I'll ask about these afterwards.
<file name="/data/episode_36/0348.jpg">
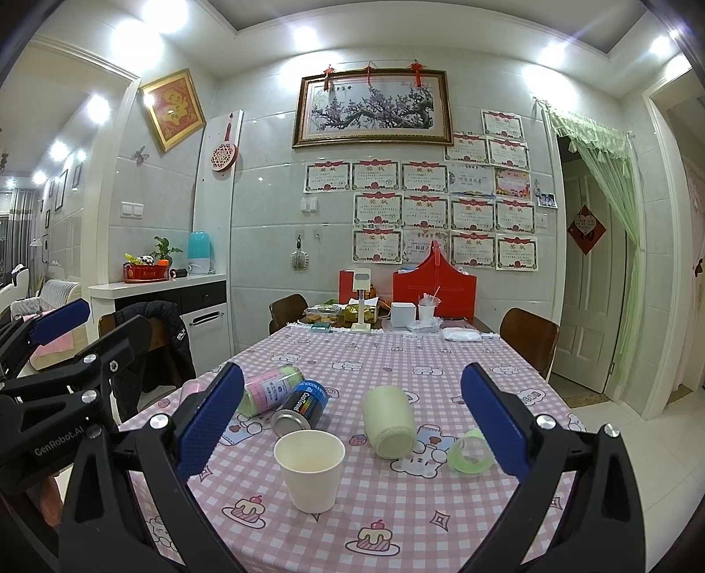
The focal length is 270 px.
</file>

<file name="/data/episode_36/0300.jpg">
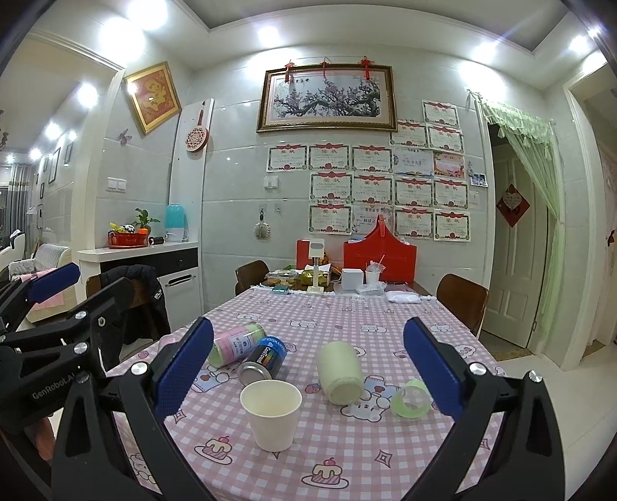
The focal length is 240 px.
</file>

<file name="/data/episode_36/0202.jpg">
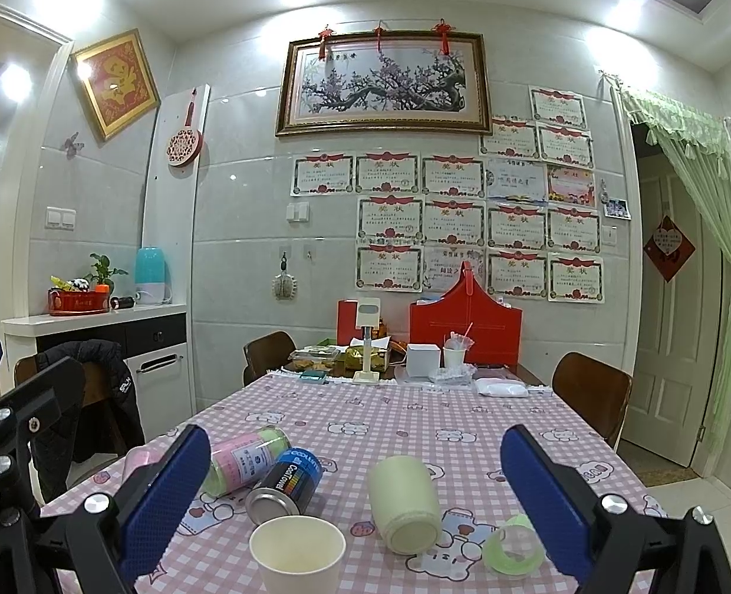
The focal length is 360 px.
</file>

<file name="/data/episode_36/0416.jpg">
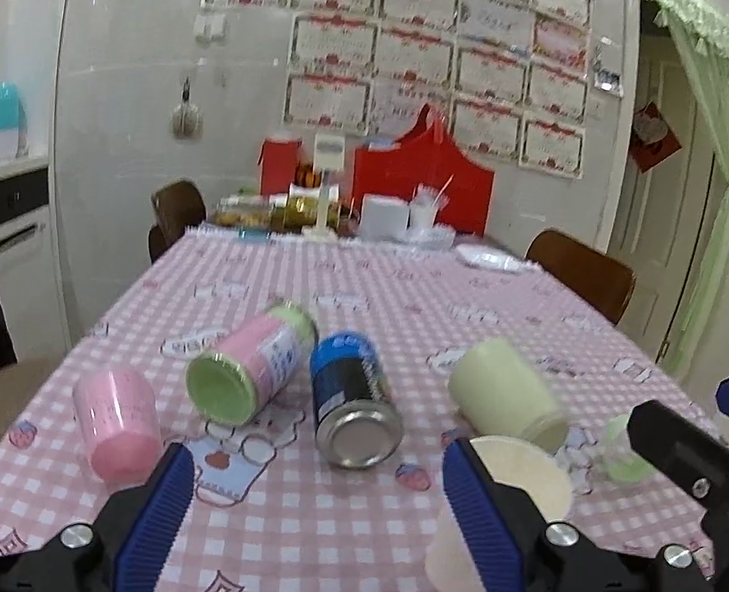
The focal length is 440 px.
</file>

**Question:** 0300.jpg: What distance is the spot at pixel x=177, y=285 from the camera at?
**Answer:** about 1.454 m

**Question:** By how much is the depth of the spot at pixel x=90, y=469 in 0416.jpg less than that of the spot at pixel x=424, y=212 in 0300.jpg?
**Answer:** 1.127 m

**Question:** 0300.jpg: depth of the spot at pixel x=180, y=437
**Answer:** about 0.220 m

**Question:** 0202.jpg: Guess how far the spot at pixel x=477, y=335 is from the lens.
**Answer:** about 1.259 m

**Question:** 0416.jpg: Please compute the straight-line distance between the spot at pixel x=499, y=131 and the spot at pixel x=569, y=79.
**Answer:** about 0.379 m

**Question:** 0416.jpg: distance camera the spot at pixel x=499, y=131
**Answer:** about 1.407 m

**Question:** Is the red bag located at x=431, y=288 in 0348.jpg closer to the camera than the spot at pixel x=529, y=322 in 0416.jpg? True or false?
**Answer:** false

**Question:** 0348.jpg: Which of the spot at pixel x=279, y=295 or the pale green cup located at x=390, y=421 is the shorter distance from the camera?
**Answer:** the pale green cup located at x=390, y=421

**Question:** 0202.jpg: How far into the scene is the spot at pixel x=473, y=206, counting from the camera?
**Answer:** about 1.450 m

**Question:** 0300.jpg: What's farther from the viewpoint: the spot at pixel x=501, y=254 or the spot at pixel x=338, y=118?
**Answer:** the spot at pixel x=501, y=254

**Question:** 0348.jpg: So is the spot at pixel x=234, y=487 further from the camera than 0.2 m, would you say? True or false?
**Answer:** true

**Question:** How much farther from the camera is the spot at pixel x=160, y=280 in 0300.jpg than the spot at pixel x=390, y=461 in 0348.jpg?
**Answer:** 0.965 m

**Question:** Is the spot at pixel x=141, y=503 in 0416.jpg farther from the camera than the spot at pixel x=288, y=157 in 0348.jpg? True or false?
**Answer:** false

